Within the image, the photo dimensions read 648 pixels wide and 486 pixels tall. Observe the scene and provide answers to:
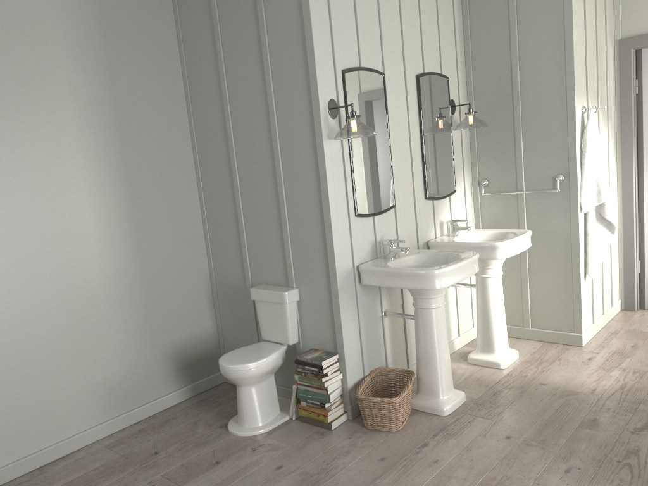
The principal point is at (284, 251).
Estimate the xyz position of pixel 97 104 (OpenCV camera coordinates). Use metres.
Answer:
(-1.13, -0.89, 3.37)

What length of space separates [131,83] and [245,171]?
35.5 inches

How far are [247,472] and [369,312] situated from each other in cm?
118

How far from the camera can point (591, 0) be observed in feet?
13.1

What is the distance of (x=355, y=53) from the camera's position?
3.26 meters

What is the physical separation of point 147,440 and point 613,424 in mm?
2596

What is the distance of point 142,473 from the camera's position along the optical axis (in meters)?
2.98

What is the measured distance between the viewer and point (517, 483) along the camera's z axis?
8.30ft

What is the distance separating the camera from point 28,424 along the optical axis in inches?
123

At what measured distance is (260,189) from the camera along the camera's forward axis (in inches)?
138

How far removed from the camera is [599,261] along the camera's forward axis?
13.1ft

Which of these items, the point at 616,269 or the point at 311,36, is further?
the point at 616,269

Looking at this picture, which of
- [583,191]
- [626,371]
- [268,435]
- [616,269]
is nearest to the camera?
[268,435]

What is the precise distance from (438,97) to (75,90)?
2.40 meters

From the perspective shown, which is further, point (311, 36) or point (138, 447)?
point (138, 447)

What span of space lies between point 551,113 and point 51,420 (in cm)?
380

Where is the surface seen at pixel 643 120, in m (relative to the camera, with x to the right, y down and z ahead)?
(2.83, -1.04, 4.42)

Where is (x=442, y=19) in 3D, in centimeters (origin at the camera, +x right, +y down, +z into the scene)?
(112, -165, 397)

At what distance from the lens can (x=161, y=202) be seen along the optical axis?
12.2ft

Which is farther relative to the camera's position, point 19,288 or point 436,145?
point 436,145

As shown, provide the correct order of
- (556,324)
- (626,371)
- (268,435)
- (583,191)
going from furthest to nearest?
(556,324) > (583,191) > (626,371) > (268,435)

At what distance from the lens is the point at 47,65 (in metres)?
3.15

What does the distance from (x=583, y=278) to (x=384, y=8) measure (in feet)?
7.74
